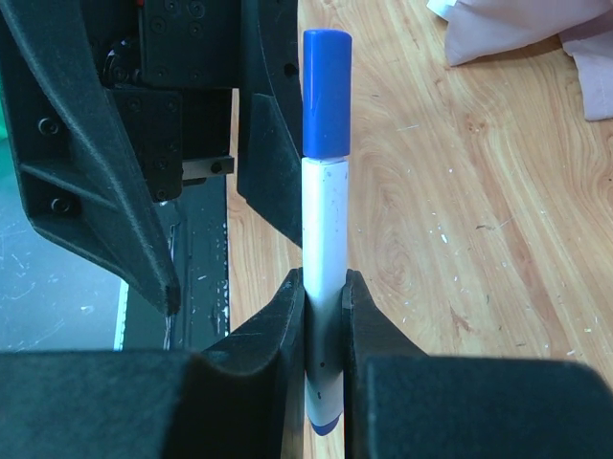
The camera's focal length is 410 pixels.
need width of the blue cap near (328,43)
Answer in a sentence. I'd put it at 11 millimeters.
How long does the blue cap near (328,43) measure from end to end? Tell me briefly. Around 30 millimeters, longest side.
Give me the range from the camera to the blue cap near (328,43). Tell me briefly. Somewhere near 95 millimeters.
